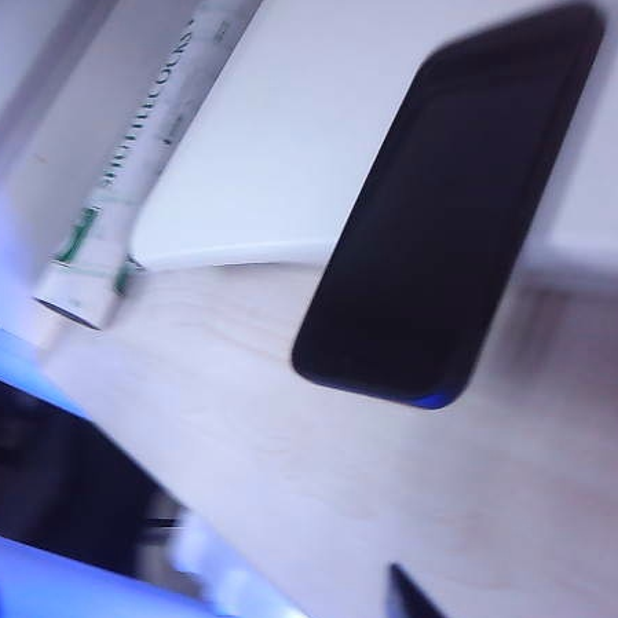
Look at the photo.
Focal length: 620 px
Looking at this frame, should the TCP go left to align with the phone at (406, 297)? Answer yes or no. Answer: no
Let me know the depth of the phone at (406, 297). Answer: Looking through the camera, the phone at (406, 297) is about 22.1 cm away.
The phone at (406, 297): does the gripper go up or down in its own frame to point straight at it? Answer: For pointing at the phone at (406, 297), the required vertical shift in the gripper's frame is down.
